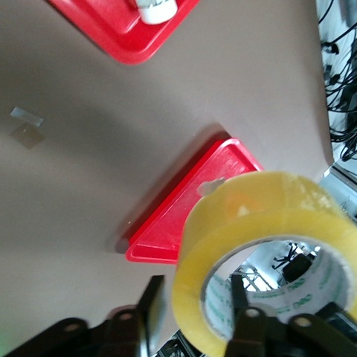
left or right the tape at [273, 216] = right
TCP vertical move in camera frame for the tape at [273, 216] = up
